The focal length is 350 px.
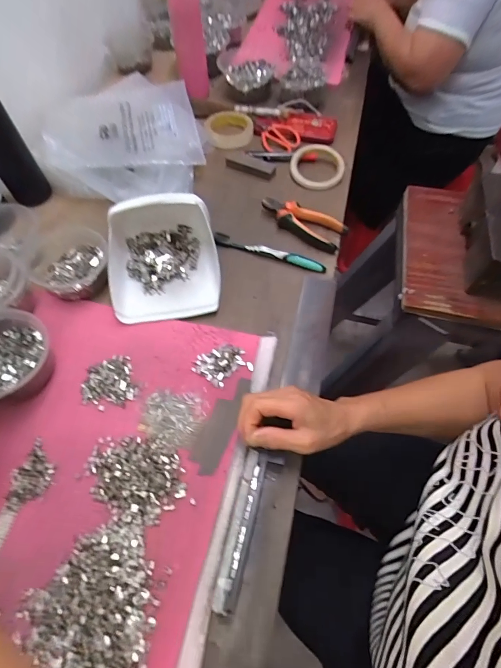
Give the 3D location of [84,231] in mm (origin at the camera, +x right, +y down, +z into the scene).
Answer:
(-248, -153, 524)

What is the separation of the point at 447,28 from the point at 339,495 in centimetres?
97.9

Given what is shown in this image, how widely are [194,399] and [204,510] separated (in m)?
0.123

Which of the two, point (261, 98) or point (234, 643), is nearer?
point (234, 643)

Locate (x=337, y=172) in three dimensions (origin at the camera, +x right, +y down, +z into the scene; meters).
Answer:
(0.162, -0.303, 0.657)

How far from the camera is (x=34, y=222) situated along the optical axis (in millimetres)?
550

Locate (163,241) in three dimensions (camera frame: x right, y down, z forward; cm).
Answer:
(-13.6, -14.6, 55.2)

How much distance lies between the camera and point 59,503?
1.232 ft

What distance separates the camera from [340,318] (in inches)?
44.77

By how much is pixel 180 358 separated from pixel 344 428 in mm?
220

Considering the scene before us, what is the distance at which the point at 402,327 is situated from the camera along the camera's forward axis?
2.025ft

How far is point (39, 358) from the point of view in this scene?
0.414 m

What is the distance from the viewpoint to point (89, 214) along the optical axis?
2.002 ft

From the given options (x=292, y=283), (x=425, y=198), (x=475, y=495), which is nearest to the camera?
(x=475, y=495)

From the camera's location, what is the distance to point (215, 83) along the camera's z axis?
82.6cm

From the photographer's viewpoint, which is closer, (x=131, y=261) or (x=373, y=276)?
(x=131, y=261)

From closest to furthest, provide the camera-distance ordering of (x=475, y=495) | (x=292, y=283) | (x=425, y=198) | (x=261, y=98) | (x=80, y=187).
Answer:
(x=475, y=495)
(x=292, y=283)
(x=80, y=187)
(x=425, y=198)
(x=261, y=98)

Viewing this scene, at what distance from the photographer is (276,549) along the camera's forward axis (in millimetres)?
366

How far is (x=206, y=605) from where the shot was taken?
331 millimetres

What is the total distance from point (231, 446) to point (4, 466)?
25.4cm

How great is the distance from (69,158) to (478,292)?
2.330ft

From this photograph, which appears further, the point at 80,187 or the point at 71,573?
the point at 80,187

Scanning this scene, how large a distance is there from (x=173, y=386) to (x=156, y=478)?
108 mm
